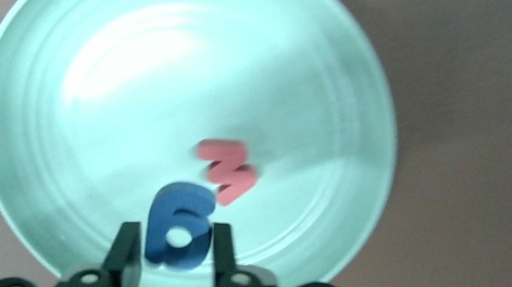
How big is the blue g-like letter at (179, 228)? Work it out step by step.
True size ≈ 3.2 cm
Edges: (174, 269), (185, 182)
Size in the image = √((185 − 174)² + (269 − 182)²) = 88 px
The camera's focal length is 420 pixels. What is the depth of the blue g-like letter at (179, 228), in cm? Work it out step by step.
Depth = focal length × true size ÷ size in the image = 420 × 3.2 ÷ 88 = 15.3 cm
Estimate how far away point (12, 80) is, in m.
0.207
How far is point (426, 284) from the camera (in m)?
0.233
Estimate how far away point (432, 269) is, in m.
0.230
